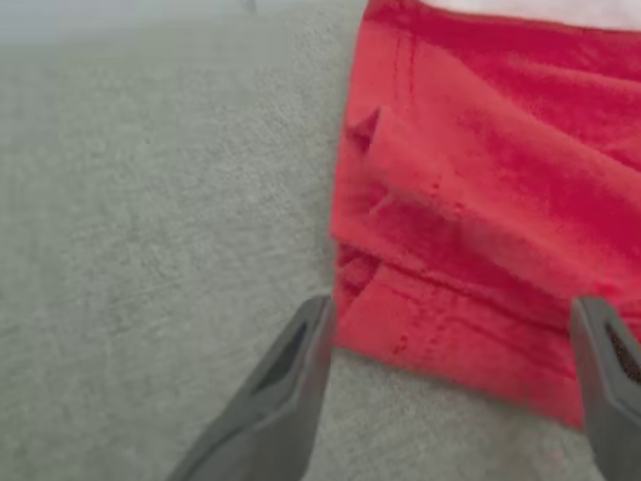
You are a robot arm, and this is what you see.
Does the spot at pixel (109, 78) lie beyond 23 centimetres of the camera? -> Nope.
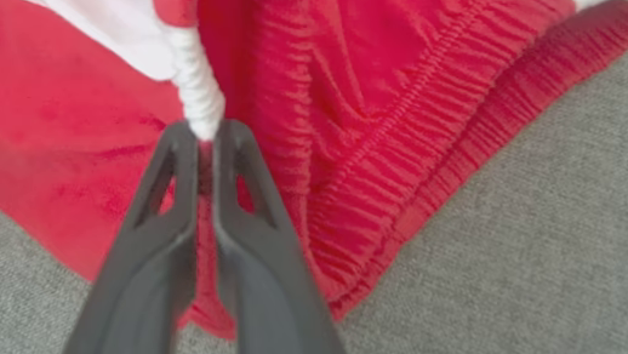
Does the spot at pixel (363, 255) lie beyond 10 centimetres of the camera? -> Yep.
